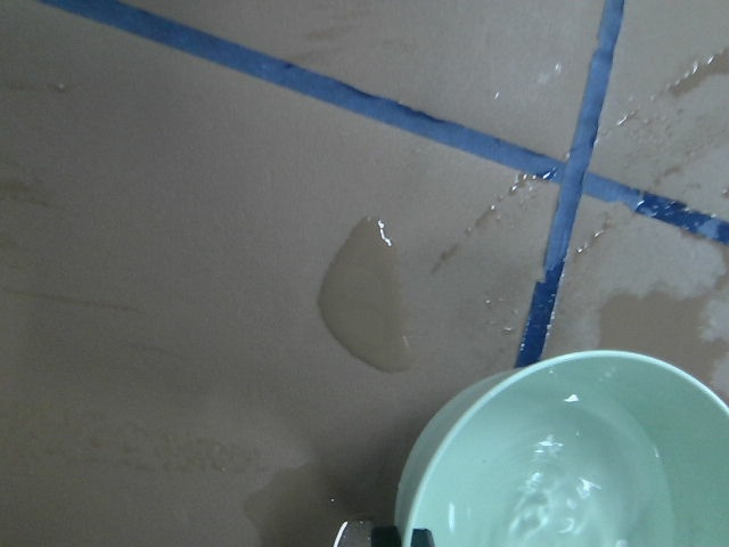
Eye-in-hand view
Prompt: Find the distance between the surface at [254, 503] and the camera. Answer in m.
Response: About 0.195 metres

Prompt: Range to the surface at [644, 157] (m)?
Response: About 0.229 metres

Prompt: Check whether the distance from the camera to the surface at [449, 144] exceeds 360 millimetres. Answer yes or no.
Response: No

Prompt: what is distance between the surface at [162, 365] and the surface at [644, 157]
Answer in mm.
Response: About 215 millimetres

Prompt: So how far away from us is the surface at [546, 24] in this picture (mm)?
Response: About 223 millimetres

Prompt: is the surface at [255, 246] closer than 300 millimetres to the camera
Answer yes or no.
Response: Yes

